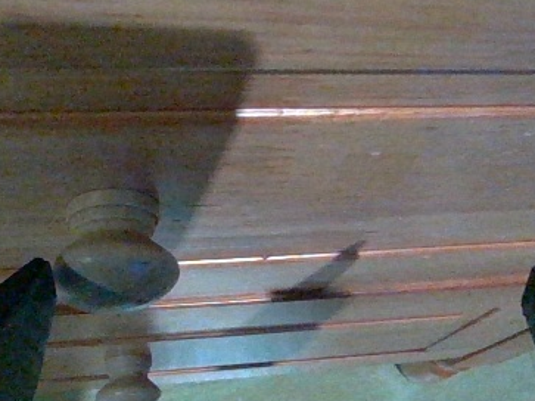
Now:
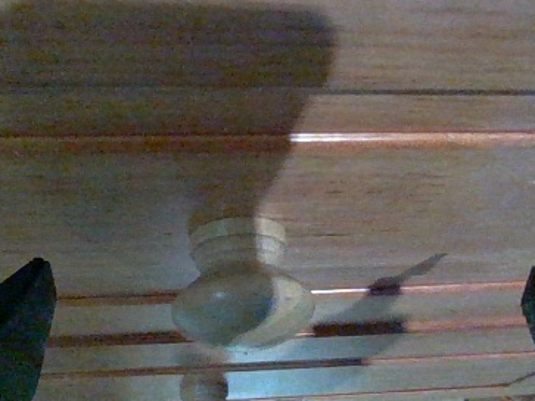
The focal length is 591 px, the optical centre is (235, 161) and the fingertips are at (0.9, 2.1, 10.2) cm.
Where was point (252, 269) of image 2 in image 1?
[115, 237]
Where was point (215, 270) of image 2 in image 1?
[84, 238]
